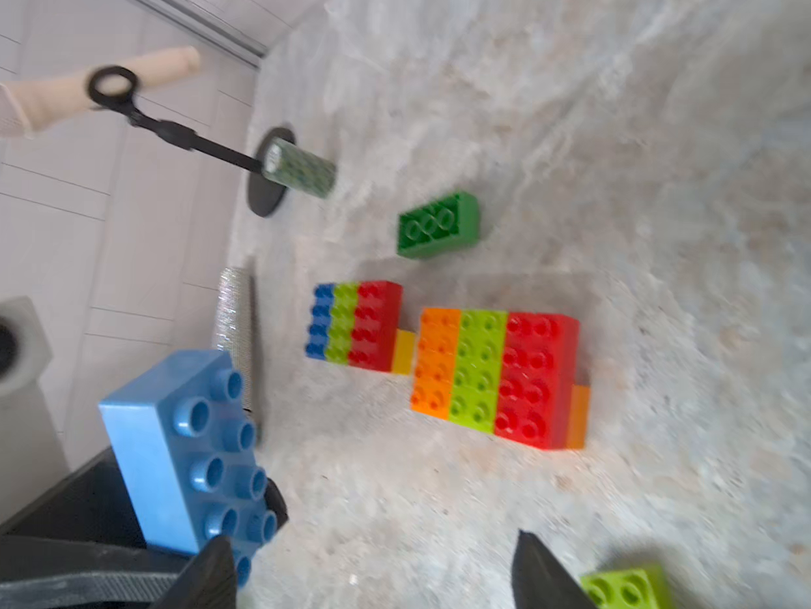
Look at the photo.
[request] After a horizontal mirror of the image, is the blue brick at (x=193, y=456) found to the right or left of the dark green brick at (x=437, y=225)?
[reply] right
[request] If I tell someone standing where the camera is to look left of the blue brick at (x=193, y=456) to find the dark green brick at (x=437, y=225), is that correct advice?
[reply] no
